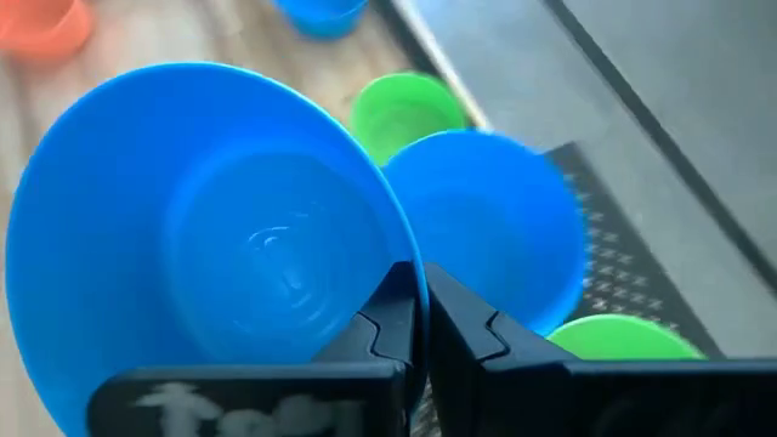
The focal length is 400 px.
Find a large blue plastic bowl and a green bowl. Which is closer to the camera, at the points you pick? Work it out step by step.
Large blue plastic bowl: at (209, 231), depth ≈ 14.5 cm
Green bowl: at (608, 335), depth ≈ 20.2 cm
Depths: 14.5 < 20.2
Closer to the camera: large blue plastic bowl
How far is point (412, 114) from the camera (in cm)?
44.5
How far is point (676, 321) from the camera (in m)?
0.242
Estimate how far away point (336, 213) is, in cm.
13.9
